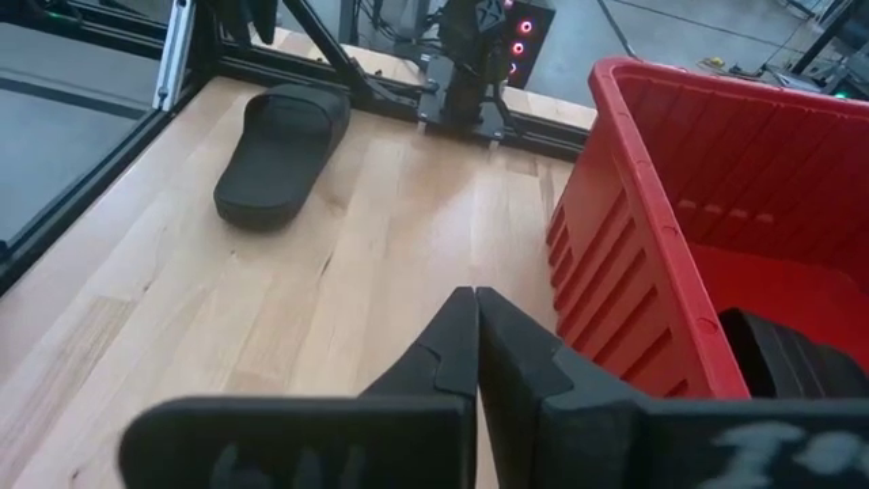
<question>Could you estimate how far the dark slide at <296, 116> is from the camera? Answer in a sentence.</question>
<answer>Its depth is about 49.5 centimeters.</answer>
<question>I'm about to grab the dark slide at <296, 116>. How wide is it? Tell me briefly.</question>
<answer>9.2 centimeters or so.</answer>
